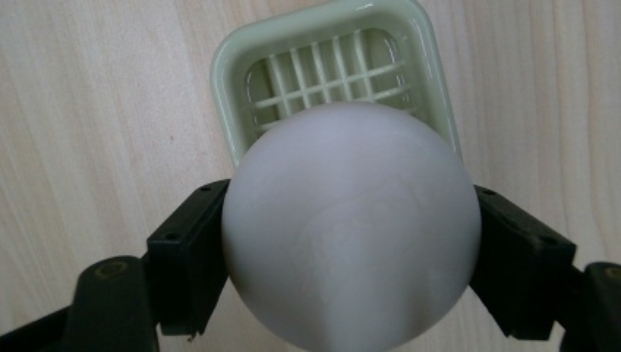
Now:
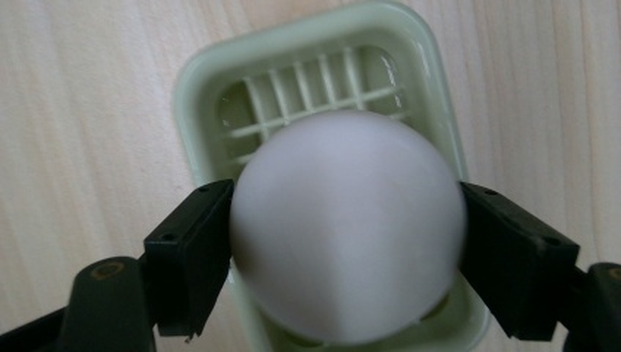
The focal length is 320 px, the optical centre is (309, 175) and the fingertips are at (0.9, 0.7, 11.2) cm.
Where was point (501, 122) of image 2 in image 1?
[486, 100]
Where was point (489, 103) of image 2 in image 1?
[476, 83]
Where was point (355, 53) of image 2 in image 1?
[362, 34]
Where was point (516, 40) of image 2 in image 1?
[498, 28]
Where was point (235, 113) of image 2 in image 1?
[257, 86]
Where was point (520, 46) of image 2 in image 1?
[502, 33]
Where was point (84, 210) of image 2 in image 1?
[118, 174]
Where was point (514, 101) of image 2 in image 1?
[497, 82]
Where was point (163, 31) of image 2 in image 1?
[193, 13]
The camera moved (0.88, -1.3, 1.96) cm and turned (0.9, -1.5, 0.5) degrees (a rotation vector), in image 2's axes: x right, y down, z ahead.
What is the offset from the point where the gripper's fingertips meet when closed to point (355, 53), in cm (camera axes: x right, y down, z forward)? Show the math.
In image 1: (362, 34)
Lens distortion: small
With the camera's turn undone = (362, 34) rotated by (-0.9, 1.5, -0.5) degrees = (369, 39)
Parallax in x = 369 - 355 = 14 px
Pixels from centre = 369 - 309 = 60 px
Depth = (focal length * move right - pixels from centre * move ahead) / parallax = (320 * 0.88 - 60 * 1.96) / 14 = (281.6 - 117.6) / 14 = 164 / 14 = 11.7 cm
Right of the camera = (x - centre x) * depth / focal length = (355 - 309) * 11.7 / 320 = 1.7 cm
Down from the camera = (y - centre y) * depth / focal length = (53 - 175) * 11.7 / 320 = -4.5 cm
From the fingertips = (right, down, depth) - fingertips = (1.7, -4.5, 11.7) - (0.9, 0.7, 11.2) = (0.8, -5.2, 0.5) cm
Between the fingers? no
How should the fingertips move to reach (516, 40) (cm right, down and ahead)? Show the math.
In image 1: (498, 28)
Lens distortion: small
With the camera's turn undone = (498, 28) rotated by (-0.9, 1.5, -0.5) degrees = (507, 30)
Parallax in y = 30 - 40 = -10 px
Pixels from centre = 30 - 175 = -145 px
Depth = (focal length * move down - pixels from centre * move ahead) / parallax = (320 * (-1.3) - (-145) * 1.96) / (-10) = (-416 - (-284.2)) / (-10) = -131.8 / (-10) = 13.2 cm
Right of the camera = (x - centre x) * depth / focal length = (516 - 309) * 13.2 / 320 = 8.5 cm
Down from the camera = (y - centre y) * depth / focal length = (40 - 175) * 13.2 / 320 = -5.6 cm
From the fingertips = (right, down, depth) - fingertips = (8.5, -5.6, 13.2) - (0.9, 0.7, 11.2) = (7.6, -6.3, 2.0) cm
Between the fingers? no
